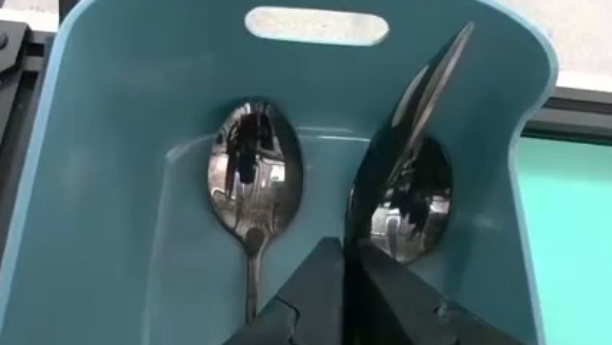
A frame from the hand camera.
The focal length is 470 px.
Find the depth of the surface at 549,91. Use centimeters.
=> around 14.4 centimeters
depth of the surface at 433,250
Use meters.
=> around 0.179 meters
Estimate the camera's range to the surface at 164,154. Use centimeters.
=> around 18.3 centimeters
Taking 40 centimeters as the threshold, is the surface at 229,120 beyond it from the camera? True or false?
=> false
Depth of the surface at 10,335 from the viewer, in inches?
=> around 4.0 inches
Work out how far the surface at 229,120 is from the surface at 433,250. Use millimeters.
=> around 94 millimeters
